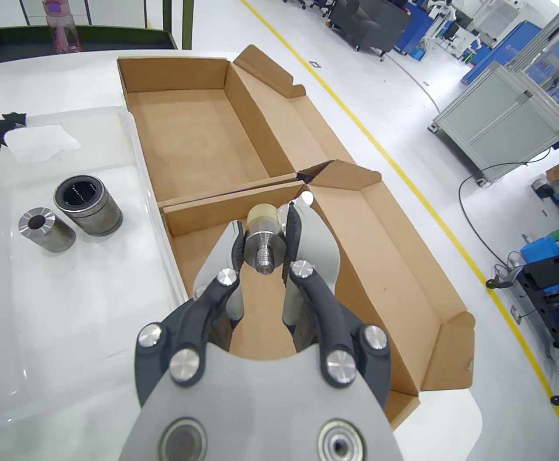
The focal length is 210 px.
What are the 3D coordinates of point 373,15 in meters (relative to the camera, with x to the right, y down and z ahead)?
(1.316, -2.713, 2.522)

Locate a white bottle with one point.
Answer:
(306, 198)

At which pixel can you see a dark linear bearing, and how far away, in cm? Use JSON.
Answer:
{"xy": [88, 210], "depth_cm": 22.7}

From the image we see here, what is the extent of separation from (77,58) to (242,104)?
37.7 centimetres

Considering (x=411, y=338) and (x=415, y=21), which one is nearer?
(x=411, y=338)

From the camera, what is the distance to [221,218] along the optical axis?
32.2 centimetres

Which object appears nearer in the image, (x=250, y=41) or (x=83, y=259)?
(x=83, y=259)

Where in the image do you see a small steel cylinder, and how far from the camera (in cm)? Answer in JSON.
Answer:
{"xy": [46, 228], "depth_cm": 22.0}

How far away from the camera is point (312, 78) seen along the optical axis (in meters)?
1.968

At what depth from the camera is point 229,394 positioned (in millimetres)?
52

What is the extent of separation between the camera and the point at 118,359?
231 mm

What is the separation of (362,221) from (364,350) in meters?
0.357

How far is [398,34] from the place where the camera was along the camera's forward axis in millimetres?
2934

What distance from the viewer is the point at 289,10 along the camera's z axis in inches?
111.73

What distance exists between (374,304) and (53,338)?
39.4cm

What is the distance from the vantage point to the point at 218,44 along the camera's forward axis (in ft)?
5.743

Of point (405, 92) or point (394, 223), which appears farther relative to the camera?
point (405, 92)

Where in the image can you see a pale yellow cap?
(263, 213)

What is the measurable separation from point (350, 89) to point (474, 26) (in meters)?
5.589

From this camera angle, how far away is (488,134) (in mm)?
1972

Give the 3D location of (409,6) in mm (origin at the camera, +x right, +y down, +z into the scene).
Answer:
(2160, -3398, 2939)
